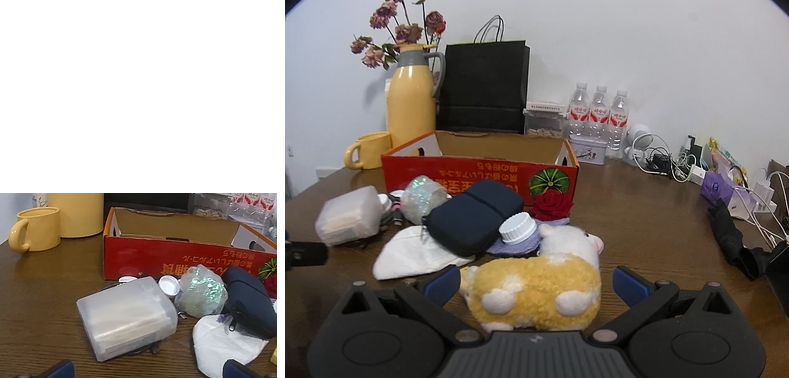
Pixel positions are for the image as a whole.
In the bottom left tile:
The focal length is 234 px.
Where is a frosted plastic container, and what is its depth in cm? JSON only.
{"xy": [126, 317], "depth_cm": 20.8}
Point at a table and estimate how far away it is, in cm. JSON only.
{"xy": [9, 314], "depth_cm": 26.3}
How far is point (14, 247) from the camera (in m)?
0.375
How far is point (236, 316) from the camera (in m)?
0.245
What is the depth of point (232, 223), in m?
0.539
